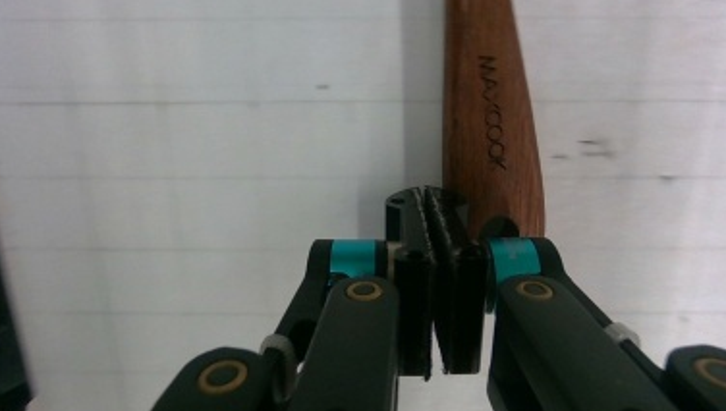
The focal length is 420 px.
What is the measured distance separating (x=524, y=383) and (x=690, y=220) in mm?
81

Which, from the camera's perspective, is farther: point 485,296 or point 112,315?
point 112,315

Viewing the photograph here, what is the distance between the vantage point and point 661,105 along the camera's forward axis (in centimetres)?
10.3

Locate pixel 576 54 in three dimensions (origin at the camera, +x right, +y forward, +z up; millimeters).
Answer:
(52, 101, 37)

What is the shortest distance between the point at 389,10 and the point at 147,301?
0.102 m

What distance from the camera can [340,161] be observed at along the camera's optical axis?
0.109 metres

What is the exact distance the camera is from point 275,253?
0.380ft

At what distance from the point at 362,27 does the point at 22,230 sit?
0.107 m

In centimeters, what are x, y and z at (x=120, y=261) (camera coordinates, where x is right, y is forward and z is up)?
(-6.7, 11.8, -1.6)

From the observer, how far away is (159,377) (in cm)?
12.6

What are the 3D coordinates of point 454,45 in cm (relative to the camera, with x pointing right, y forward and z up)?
(2.0, 8.9, 3.4)

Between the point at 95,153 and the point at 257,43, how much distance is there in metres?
0.052

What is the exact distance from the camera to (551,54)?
0.101 metres

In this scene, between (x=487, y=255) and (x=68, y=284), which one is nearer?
(x=487, y=255)

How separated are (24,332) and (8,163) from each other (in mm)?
50

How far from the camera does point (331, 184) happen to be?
4.36 inches

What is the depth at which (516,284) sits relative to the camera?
67 millimetres

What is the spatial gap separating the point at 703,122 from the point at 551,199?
0.139 ft

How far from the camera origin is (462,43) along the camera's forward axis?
0.086 metres

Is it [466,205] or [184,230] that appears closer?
[466,205]

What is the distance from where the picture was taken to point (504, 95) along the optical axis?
0.281ft
